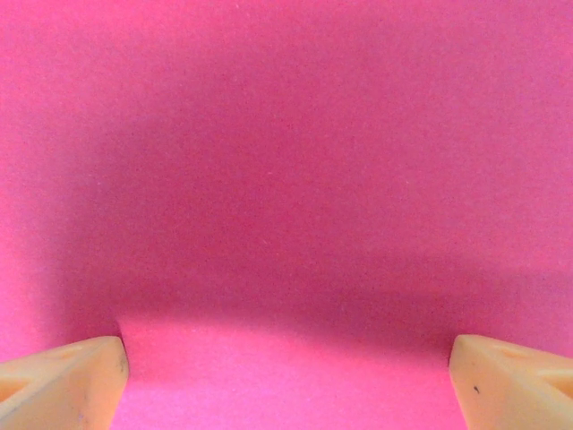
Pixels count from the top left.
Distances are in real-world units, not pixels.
range point (30, 260) to point (540, 93): 0.121 m
est. distance point (333, 139) to point (166, 29): 0.040 m
depth to point (462, 172): 0.079 m
measured depth of point (166, 29): 0.069 m
point (541, 130) distance from lens: 0.077 m
estimated depth of point (356, 57): 0.071 m
est. distance point (541, 130) to point (356, 57): 0.044 m
